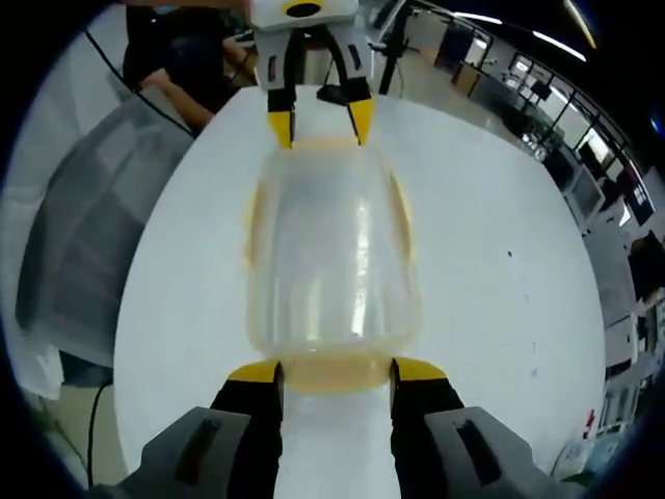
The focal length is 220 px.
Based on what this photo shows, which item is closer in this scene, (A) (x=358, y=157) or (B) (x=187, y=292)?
(B) (x=187, y=292)

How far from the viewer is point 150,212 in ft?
0.841

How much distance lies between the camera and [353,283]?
19.2cm

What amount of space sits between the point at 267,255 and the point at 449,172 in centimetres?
35.9

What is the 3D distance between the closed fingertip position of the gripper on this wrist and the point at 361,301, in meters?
0.060

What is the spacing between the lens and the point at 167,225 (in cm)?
24.1

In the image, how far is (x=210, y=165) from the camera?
11.70 inches

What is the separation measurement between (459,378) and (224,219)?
1.150 ft

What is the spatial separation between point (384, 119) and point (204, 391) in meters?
0.574

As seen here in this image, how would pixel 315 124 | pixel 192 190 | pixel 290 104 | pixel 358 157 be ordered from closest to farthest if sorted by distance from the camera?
pixel 290 104 < pixel 192 190 < pixel 358 157 < pixel 315 124

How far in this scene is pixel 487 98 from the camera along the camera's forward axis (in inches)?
111.21

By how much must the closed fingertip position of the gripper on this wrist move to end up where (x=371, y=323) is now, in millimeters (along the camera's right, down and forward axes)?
(19, 3, 51)

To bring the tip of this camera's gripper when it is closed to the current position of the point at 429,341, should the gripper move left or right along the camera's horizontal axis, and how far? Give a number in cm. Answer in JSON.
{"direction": "right", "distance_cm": 9.4}

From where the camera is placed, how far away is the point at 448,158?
1.266ft

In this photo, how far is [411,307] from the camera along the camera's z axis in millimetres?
234

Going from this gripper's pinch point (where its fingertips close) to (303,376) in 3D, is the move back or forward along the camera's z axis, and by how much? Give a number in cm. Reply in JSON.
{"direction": "back", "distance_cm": 1.9}

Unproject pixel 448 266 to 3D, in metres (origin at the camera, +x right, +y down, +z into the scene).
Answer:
(0.149, 0.015, 0.265)

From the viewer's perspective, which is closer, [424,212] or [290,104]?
[290,104]

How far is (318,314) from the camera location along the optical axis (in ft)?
0.584

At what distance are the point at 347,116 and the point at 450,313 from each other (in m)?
0.418

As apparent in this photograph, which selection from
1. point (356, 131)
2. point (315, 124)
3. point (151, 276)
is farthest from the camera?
point (315, 124)

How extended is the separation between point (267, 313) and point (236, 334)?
0.140ft

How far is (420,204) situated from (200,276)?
31.3 centimetres

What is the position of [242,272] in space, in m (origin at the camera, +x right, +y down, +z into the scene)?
(-0.103, 0.019, 0.228)

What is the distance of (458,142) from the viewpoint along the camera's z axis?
1.425 feet

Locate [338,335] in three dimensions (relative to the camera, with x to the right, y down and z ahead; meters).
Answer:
(0.002, 0.064, 0.170)
